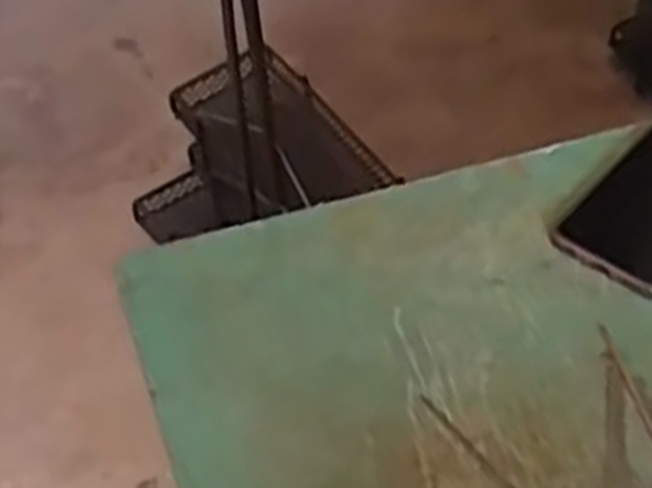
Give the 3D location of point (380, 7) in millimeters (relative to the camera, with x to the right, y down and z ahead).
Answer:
(99, -428, 1878)

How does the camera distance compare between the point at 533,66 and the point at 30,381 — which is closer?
the point at 30,381

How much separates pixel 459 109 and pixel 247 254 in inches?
45.13

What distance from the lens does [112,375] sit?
4.328 feet

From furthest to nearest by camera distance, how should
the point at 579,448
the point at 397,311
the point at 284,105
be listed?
the point at 284,105
the point at 397,311
the point at 579,448

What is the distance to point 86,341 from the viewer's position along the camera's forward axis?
1358mm

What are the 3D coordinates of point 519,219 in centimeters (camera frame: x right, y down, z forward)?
(11.9, -1.5, 64.8)

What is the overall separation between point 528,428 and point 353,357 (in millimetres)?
99

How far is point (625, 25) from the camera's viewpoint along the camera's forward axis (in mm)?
1721

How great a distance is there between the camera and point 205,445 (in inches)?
20.64

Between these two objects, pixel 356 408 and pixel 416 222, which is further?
pixel 416 222

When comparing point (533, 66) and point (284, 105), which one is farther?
point (533, 66)

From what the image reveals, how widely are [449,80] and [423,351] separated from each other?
48.52 inches

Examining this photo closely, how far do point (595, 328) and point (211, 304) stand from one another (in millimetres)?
216

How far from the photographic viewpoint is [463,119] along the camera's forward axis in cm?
169.5

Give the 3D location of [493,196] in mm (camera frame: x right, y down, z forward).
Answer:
(105, -30, 659)

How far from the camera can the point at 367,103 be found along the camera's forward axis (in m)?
1.70

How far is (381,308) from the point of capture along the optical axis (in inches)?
23.39

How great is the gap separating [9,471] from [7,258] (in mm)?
391

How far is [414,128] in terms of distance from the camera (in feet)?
5.53

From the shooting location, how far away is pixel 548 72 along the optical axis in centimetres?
174.4

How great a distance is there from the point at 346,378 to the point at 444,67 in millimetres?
1289

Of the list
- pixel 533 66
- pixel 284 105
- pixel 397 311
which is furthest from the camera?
pixel 533 66
